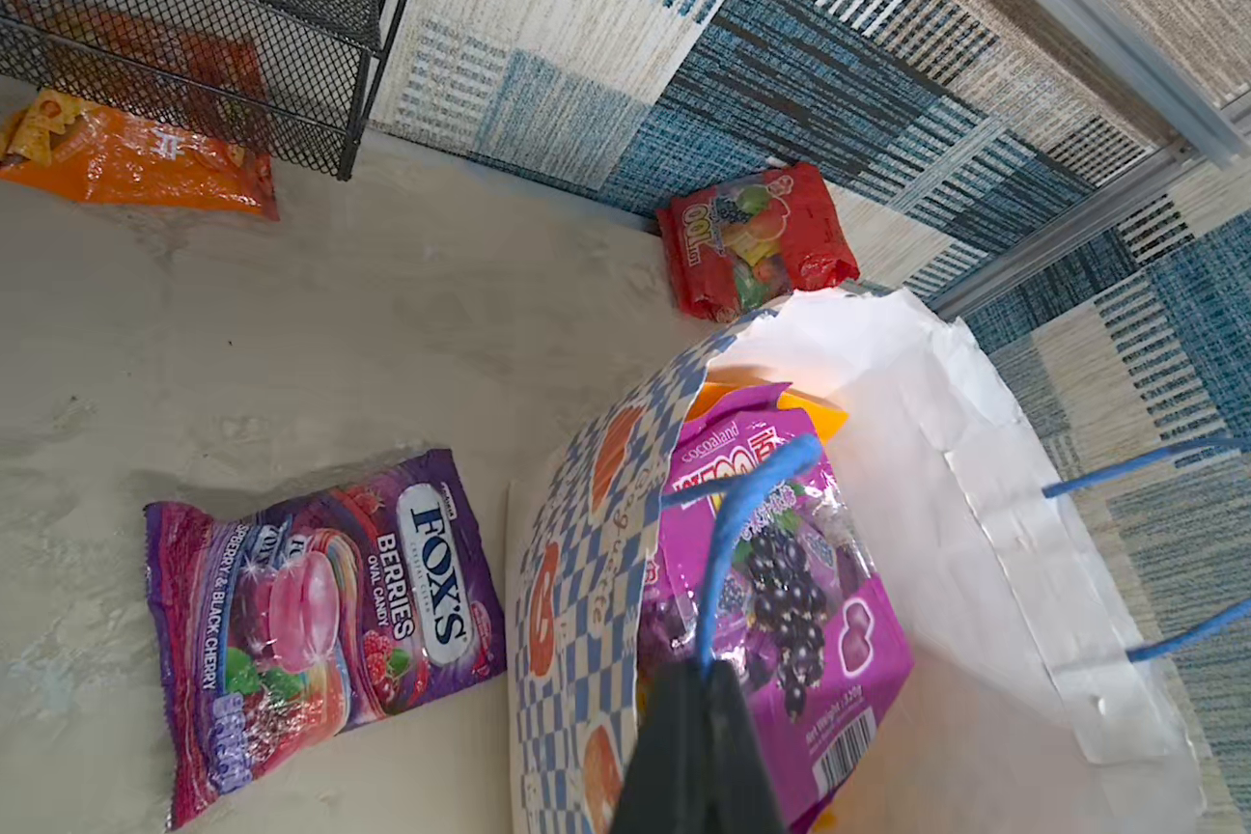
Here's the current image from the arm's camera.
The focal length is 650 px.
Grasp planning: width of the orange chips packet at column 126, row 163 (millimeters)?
About 52 millimeters.
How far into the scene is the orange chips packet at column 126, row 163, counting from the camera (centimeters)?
About 39.3 centimeters.
